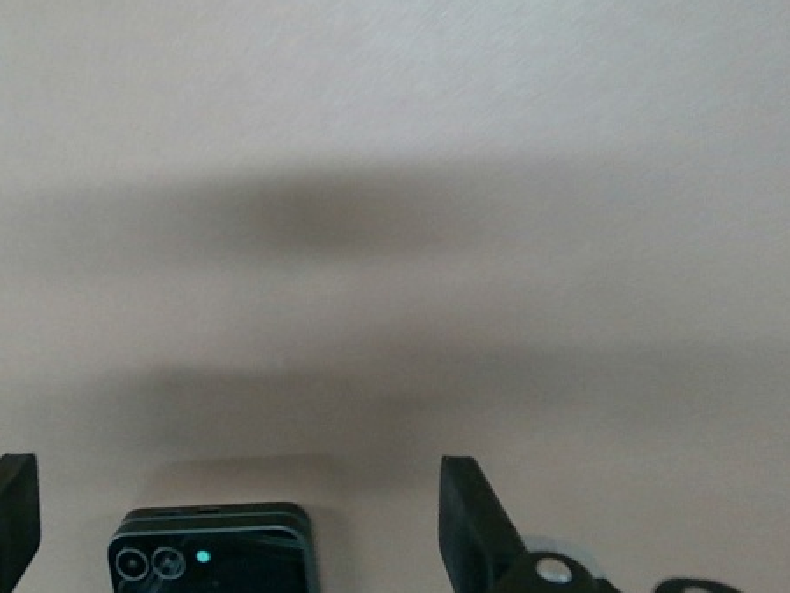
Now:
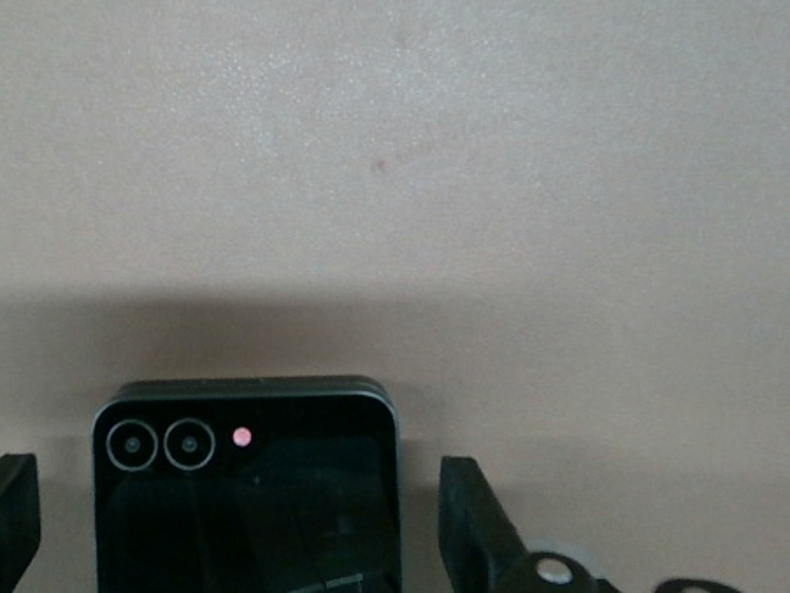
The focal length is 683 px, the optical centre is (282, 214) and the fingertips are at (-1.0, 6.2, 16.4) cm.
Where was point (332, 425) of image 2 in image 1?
[262, 549]
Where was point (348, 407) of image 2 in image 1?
[272, 538]
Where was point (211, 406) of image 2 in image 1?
[180, 538]
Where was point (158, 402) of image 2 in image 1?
[146, 536]
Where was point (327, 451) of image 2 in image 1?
[260, 565]
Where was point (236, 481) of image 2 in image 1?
[202, 586]
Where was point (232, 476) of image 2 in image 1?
[198, 582]
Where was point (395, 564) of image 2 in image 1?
out of view
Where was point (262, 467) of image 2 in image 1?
[218, 575]
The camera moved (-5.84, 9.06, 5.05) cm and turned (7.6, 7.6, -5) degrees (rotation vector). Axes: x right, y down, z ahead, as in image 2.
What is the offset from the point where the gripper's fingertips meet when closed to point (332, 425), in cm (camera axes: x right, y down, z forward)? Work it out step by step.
Same point in image 1: (262, 549)
Lens distortion: small
With the camera's turn undone = (262, 549) rotated by (-7.6, -7.6, 5) degrees = (129, 669)
Shift in y = 669 - 425 = 244 px
Pixels from centre = 669 - 214 = 455 px
Depth = (focal length * move down - pixels from centre * move ahead) / shift = (683 * 9.06 - 455 * 5.05) / 244 = (6187.98 - 2297.75) / 244 = 3890.23 / 244 = 15.9 cm
Right of the camera = (x - centre x) * depth / focal length = (332 - 282) * 15.9 / 683 = 1.2 cm
Down from the camera = (y - centre y) * depth / focal length = (425 - 214) * 15.9 / 683 = 4.9 cm
Offset = (right, down, depth) - fingertips = (1.2, 4.9, 15.9) - (-1.0, 6.2, 16.4) = (2.2, -1.3, -0.5) cm
Between the fingers? maybe
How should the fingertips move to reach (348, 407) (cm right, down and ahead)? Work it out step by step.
Same point in image 1: (272, 538)
Lens distortion: small
With the camera's turn undone = (272, 538) rotated by (-7.6, -7.6, 5) degrees = (141, 656)
Shift in y = 656 - 407 = 249 px
Pixels from centre = 656 - 214 = 442 px
Depth = (focal length * move down - pixels from centre * move ahead) / shift = (683 * 9.06 - 442 * 5.05) / 249 = (6187.98 - 2232.1) / 249 = 3955.88 / 249 = 15.9 cm
Right of the camera = (x - centre x) * depth / focal length = (348 - 282) * 15.9 / 683 = 1.5 cm
Down from the camera = (y - centre y) * depth / focal length = (407 - 214) * 15.9 / 683 = 4.5 cm
Offset = (right, down, depth) - fingertips = (1.5, 4.5, 15.9) - (-1.0, 6.2, 16.4) = (2.5, -1.7, -0.5) cm
Between the fingers? maybe
